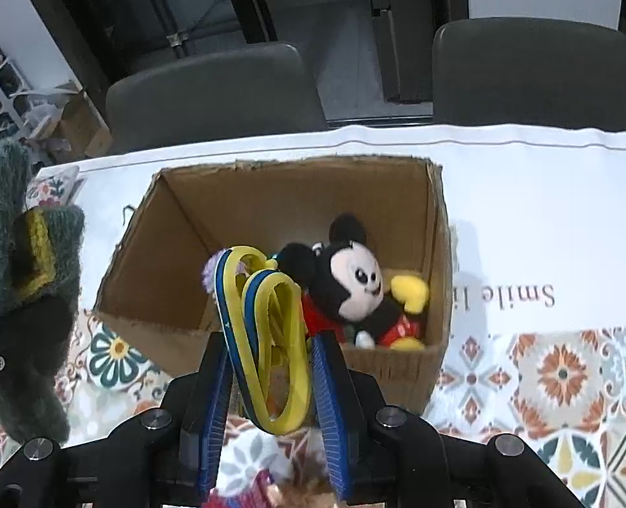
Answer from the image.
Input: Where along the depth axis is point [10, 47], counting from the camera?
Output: about 1216mm
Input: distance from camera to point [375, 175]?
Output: about 293mm
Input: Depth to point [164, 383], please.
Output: about 375mm
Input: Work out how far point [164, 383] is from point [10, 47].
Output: about 1805mm
